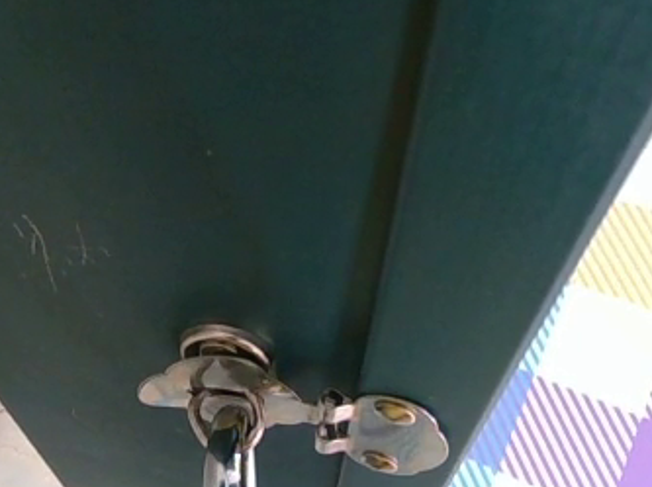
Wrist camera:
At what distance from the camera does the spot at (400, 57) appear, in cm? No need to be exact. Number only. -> 6
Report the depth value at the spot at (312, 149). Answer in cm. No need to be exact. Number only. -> 7
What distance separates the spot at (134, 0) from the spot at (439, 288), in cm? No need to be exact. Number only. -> 4
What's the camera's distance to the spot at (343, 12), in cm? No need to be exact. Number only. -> 6
